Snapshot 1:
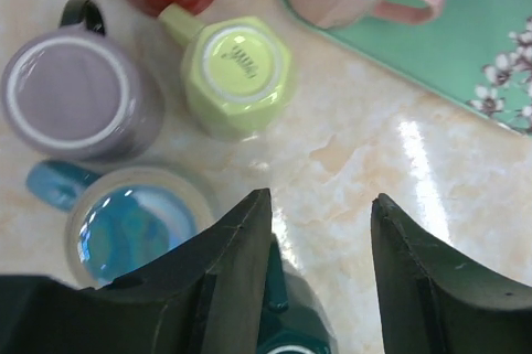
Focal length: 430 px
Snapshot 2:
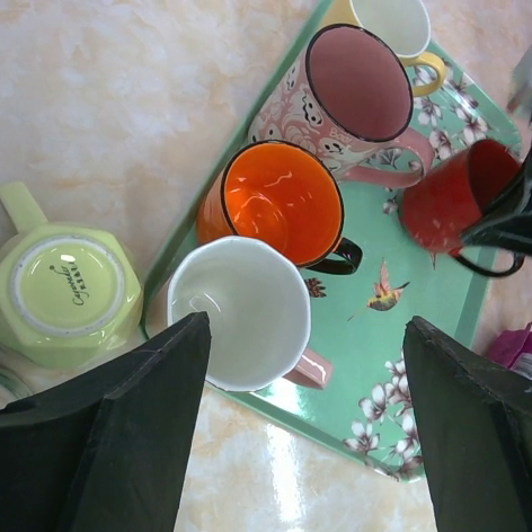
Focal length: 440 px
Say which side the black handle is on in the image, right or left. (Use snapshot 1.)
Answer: left
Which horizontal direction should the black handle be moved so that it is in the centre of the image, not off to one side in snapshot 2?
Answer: left
